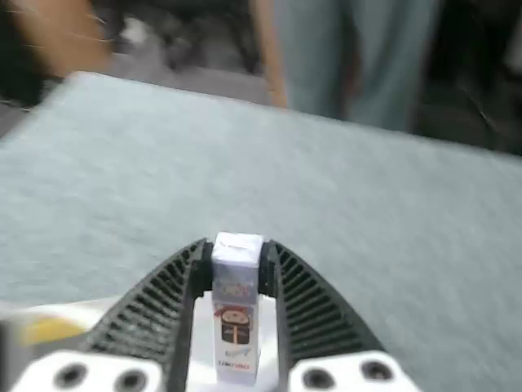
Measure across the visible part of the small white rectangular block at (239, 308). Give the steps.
Actual span ≈ 1.7 cm
Edge pixels: (212, 308), (257, 309)
Span in the image = √((257 − 212)² + (309 − 308)²) = 45 px
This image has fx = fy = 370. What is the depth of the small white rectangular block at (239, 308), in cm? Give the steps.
Distance from the camera = focal length × actual span / span in the image = 370 × 1.7 / 45 = 14.0 cm
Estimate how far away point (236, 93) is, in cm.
166.5
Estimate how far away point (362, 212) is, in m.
0.436
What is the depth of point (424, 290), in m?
0.372
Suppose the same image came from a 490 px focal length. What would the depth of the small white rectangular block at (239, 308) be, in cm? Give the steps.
Distance from the camera = focal length × actual span / span in the image = 490 × 1.7 / 45 = 18.5 cm
